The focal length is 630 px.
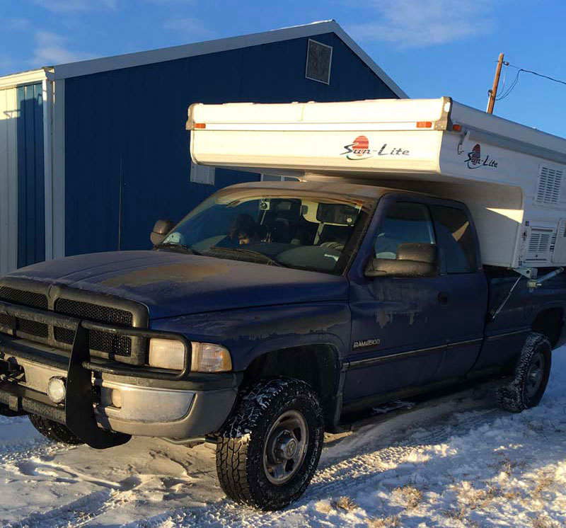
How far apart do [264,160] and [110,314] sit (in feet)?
8.24

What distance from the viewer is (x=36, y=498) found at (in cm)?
357

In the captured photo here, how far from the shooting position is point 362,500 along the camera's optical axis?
3834mm

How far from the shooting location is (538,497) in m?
4.04

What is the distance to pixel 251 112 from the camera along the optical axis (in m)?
5.42

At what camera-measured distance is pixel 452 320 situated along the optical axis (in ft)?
16.4

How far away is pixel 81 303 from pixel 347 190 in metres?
2.22

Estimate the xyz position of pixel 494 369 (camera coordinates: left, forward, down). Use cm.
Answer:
(-201, 598, 100)

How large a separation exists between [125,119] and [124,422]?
25.8ft

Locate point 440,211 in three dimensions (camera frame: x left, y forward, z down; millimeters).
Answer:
(-1289, 5172, -426)

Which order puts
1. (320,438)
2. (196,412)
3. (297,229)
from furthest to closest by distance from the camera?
(297,229)
(320,438)
(196,412)

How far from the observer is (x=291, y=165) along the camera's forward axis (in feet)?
17.5

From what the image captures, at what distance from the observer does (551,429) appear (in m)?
5.73

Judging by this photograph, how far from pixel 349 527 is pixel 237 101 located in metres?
9.65

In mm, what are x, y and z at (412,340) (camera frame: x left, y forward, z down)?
(-948, 4613, 555)

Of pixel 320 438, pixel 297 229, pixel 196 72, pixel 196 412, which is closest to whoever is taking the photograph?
pixel 196 412

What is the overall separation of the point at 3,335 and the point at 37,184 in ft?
21.0

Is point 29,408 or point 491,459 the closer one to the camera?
point 29,408

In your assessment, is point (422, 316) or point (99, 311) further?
point (422, 316)

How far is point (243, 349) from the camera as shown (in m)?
3.34

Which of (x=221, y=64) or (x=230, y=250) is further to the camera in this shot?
(x=221, y=64)

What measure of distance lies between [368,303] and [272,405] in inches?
42.4

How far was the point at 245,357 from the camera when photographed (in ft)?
11.0
